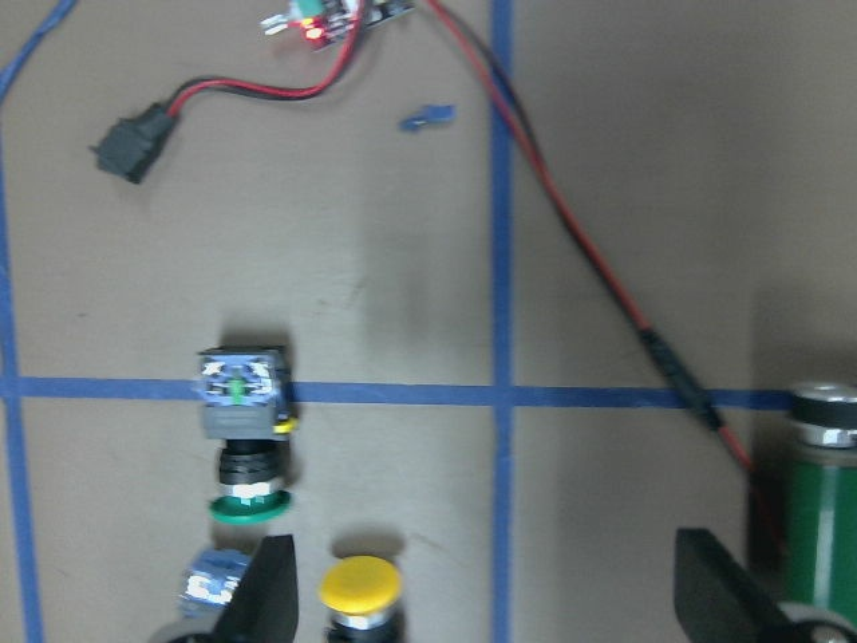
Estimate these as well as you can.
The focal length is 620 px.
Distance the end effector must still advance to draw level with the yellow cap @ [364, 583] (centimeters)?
12.5 centimeters.
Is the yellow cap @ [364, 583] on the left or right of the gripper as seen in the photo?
Should be left.
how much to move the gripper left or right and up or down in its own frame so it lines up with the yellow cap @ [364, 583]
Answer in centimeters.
Go 4.5 centimeters left and 8.0 centimeters down.
